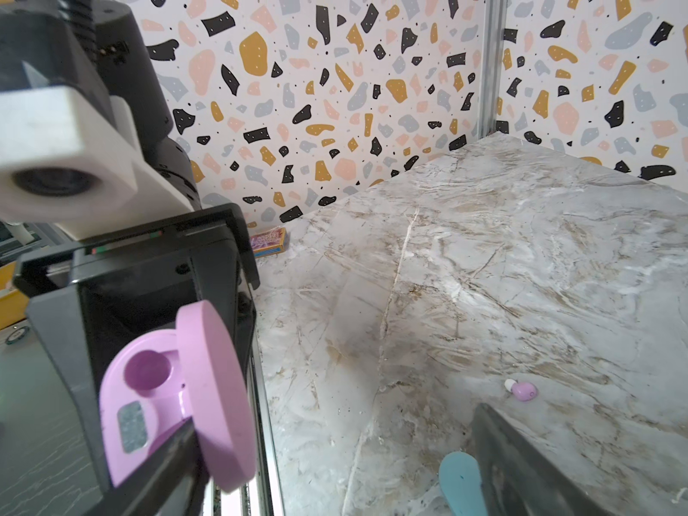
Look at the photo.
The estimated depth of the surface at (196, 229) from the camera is 14.8 cm.
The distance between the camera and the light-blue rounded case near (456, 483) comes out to 24.5 cm.
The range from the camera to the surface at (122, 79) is 15.1 cm.
